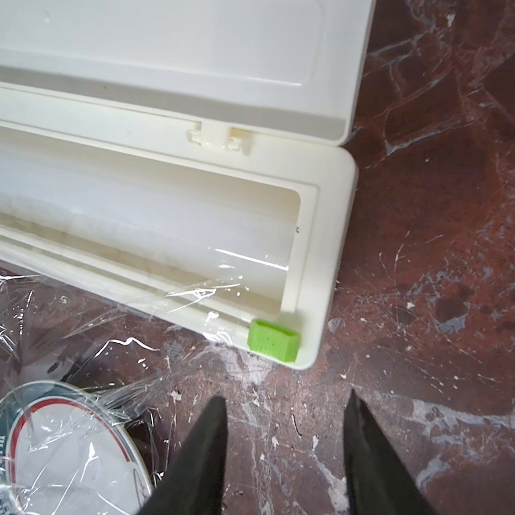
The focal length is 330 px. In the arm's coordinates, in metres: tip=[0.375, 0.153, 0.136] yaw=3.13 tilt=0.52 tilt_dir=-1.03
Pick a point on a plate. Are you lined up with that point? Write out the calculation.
Plate: pixel (61, 462)
Going straight down, the gripper lands at: (318, 344)
Offset right in the picture ≈ -0.234 m
Offset up in the picture ≈ -0.147 m
Picture right, in the arm's axes = (cos(yaw), sin(yaw)) = (cos(3.13), sin(3.13)) = (-1.000, 0.012)
Picture up, in the arm's axes = (-sin(yaw), cos(yaw)) = (-0.012, -1.000)
Move = offset right · picture right + offset up · picture up = -0.234 · (-1.000, 0.012) + (-0.147) · (-0.012, -1.000) = (0.236, 0.144) m
New position = tip + move = (0.375, 0.153) + (0.236, 0.144) = (0.611, 0.297) m
Distance to move = √(0.236² + 0.144²) = 0.276 m
Lined up (within 0.02 m)? 0.276 ≥ 0.02, so no
